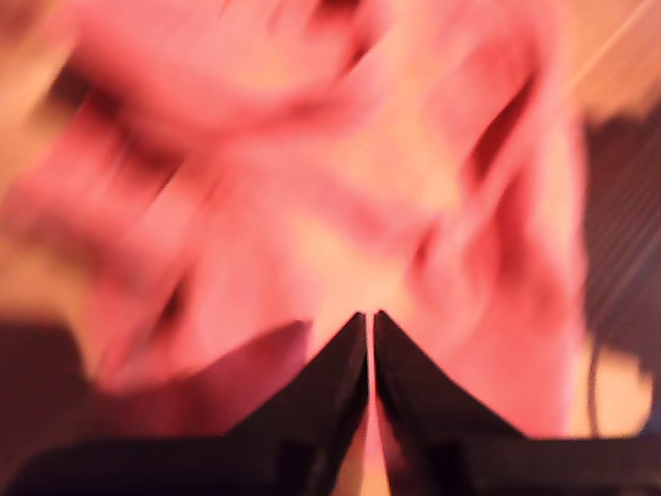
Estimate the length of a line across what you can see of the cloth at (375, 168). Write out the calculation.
Actual size ≈ 22.2 cm
Endpoints: (36, 165), (583, 171)
Size in the image = √((583 − 36)² + (171 − 165)²) = 547 px
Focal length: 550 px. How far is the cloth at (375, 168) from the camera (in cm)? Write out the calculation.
Distance from the camera = focal length × actual size ÷ size in the image = 550 × 22.2 ÷ 547 = 22.3 cm
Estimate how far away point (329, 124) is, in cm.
22.0
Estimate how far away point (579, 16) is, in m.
0.262
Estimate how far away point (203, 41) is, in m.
0.209
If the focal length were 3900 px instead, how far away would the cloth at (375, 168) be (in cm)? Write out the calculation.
Distance from the camera = focal length × actual size ÷ size in the image = 3900 × 22.2 ÷ 547 = 158.3 cm
